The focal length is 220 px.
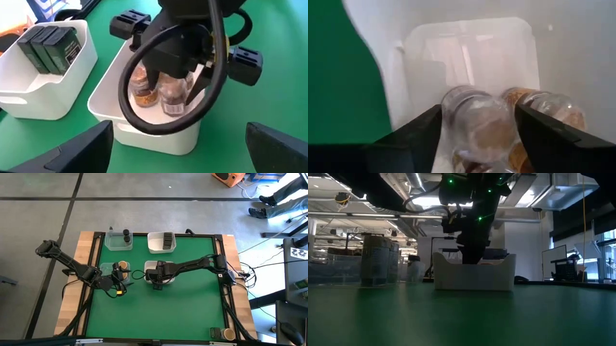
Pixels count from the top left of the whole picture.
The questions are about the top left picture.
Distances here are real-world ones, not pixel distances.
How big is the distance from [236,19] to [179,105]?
0.954 ft

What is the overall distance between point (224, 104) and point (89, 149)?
28.9cm

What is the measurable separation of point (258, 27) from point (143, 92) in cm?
29.6

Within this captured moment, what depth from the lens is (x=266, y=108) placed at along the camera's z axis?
316 mm

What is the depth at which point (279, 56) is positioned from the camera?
1.257 feet

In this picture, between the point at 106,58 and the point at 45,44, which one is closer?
the point at 45,44

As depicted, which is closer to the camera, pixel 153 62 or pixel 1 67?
pixel 153 62

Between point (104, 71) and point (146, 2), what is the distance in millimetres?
290

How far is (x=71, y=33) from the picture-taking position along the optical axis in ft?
1.375

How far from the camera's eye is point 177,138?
9.82 inches

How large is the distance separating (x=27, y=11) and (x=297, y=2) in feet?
11.274

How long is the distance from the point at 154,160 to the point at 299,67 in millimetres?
281

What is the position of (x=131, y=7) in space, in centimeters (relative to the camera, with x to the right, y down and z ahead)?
(-6.5, -22.5, 63.1)

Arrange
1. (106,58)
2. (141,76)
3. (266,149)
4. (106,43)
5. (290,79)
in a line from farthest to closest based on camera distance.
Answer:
(106,43), (106,58), (290,79), (141,76), (266,149)

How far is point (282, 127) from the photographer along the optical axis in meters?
0.290

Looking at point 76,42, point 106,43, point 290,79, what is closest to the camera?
point 290,79

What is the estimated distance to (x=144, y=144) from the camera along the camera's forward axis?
0.294m

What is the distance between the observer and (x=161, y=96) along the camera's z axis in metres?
0.318

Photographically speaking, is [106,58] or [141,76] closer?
[141,76]

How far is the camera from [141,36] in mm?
241

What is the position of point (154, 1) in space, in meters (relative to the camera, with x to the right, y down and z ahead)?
(0.001, -0.242, 0.631)

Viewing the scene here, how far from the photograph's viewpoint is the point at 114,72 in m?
0.330

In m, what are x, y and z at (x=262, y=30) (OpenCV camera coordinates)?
(0.221, -0.113, 0.444)
